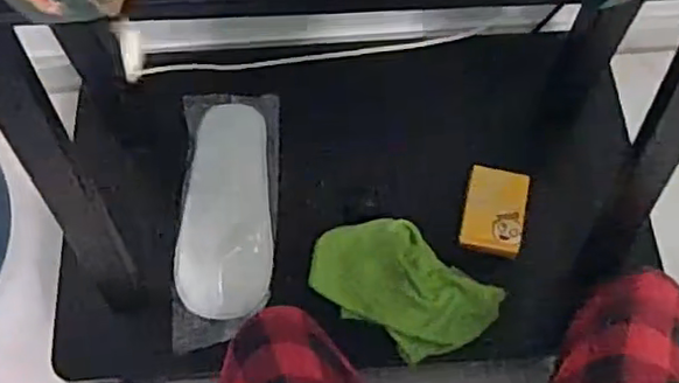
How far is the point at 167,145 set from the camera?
0.858 meters

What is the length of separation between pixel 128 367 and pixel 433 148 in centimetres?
47.1

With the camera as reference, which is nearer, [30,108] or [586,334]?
[30,108]

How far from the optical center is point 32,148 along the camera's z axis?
55.0 centimetres

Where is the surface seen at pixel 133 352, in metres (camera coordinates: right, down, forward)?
(-0.238, 0.185, 0.834)

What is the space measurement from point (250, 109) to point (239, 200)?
12.4cm

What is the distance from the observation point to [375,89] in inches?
39.47

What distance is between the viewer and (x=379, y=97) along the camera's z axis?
100.3 centimetres

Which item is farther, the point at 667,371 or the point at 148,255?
the point at 148,255

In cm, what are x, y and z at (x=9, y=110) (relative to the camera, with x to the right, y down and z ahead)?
(-24.1, -5.9, 52.9)

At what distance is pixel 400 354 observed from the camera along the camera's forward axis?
775 mm

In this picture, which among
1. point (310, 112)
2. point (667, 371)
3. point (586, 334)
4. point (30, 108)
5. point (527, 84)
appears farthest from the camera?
point (310, 112)

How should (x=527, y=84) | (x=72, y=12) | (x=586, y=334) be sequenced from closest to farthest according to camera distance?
(x=72, y=12)
(x=586, y=334)
(x=527, y=84)

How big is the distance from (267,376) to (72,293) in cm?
29.2

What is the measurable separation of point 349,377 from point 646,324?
0.278m

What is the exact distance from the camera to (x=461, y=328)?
2.580 ft

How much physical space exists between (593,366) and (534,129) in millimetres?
325

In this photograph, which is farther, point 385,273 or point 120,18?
point 385,273

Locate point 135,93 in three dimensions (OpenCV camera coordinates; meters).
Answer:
(-0.236, -0.113, 0.837)

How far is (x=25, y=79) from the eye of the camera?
0.526m

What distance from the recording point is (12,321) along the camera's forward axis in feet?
2.884

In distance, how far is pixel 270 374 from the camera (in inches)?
25.84

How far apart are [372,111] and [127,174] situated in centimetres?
34.9
